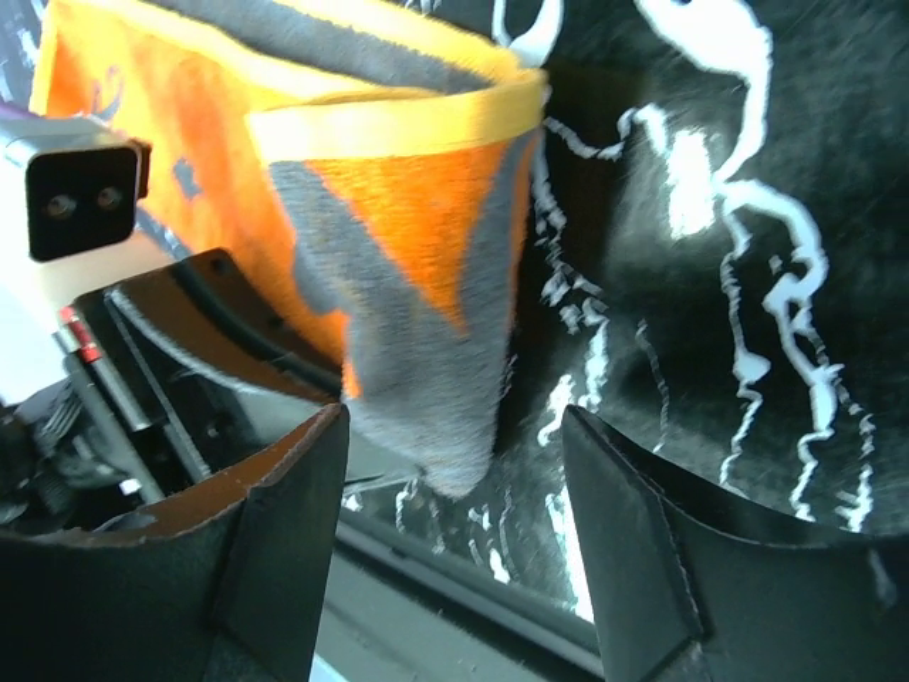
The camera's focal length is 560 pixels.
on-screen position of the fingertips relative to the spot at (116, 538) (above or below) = Above.
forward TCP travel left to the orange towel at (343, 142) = 1.1 in.
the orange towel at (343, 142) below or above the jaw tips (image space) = Above.
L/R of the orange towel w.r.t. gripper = Left.
